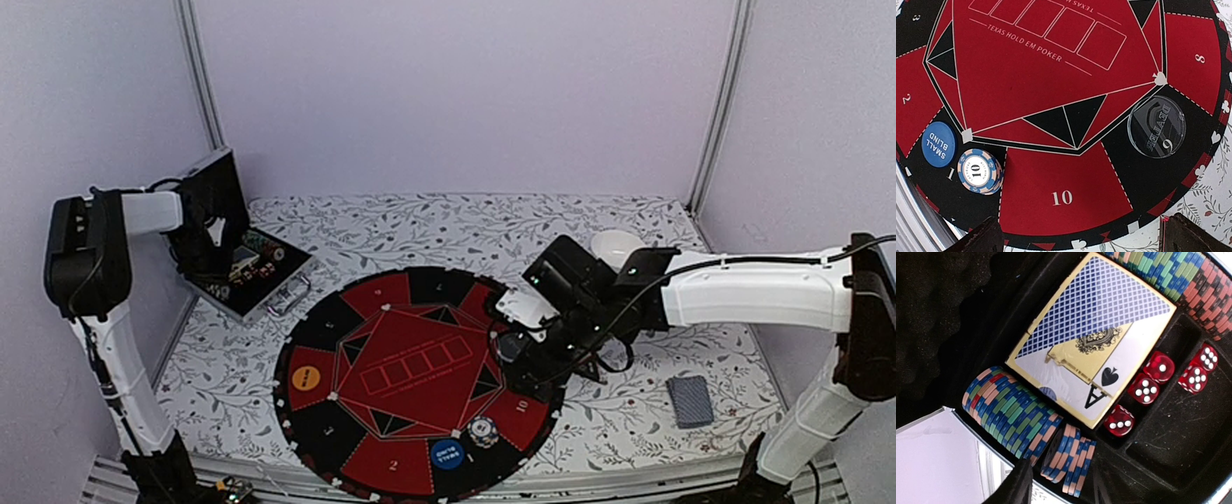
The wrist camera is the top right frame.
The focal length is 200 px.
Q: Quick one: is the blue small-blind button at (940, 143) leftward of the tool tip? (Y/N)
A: Y
